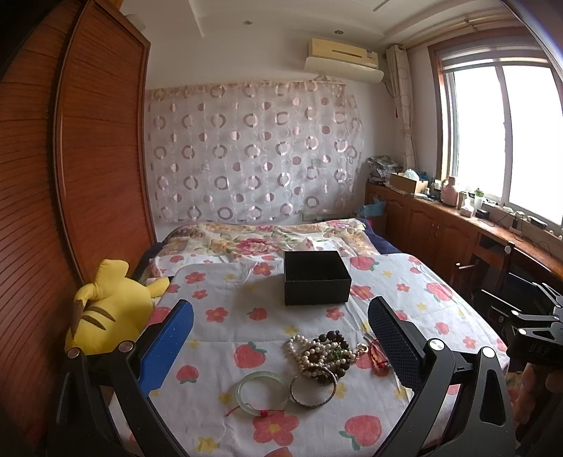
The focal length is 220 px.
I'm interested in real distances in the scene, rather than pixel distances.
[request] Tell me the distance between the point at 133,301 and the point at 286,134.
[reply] I get 1.98 meters.
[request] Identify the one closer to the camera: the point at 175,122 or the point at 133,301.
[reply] The point at 133,301 is closer.
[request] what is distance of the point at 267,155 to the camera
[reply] It's about 2.05 meters away.
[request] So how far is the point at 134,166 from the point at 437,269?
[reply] They're about 2.15 meters apart.
